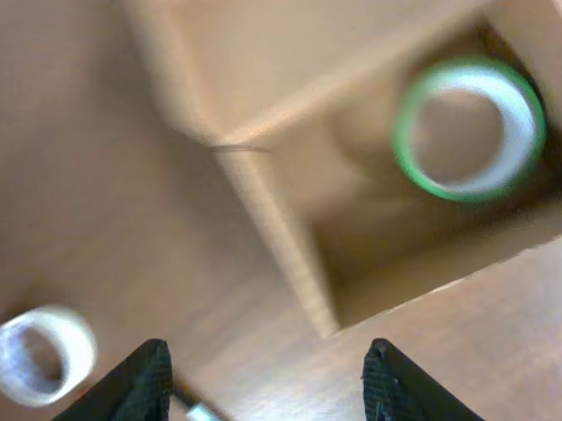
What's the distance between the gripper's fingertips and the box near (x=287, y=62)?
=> 0.190 meters
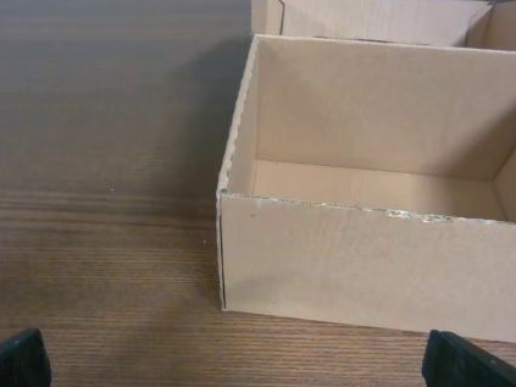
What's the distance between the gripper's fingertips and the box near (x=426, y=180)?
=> 0.259 meters
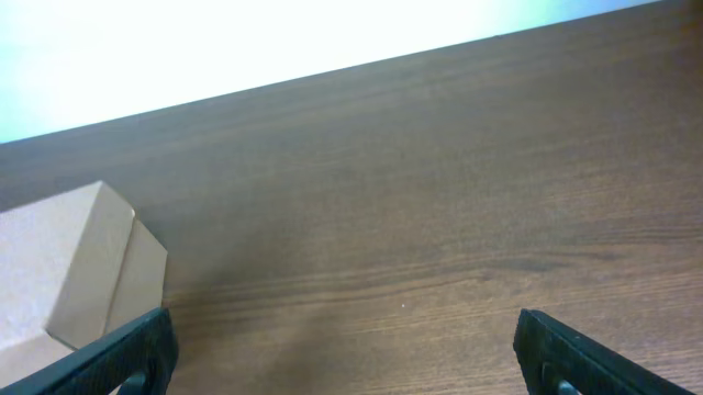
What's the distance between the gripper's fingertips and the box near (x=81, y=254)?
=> 0.228 meters
